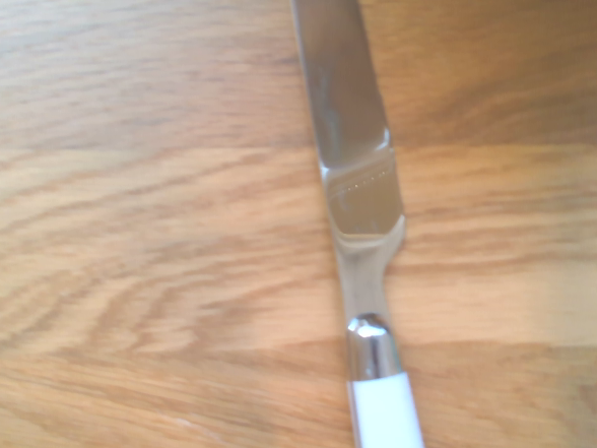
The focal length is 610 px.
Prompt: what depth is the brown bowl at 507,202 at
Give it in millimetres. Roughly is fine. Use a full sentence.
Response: I'd need a view that shows the brown bowl, and this one doesn't.

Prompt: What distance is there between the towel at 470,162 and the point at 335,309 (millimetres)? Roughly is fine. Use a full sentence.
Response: I don't see any towel in this image.

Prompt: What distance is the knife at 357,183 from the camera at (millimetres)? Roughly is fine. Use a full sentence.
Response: The range from the camera to the knife at 357,183 is 151 mm.

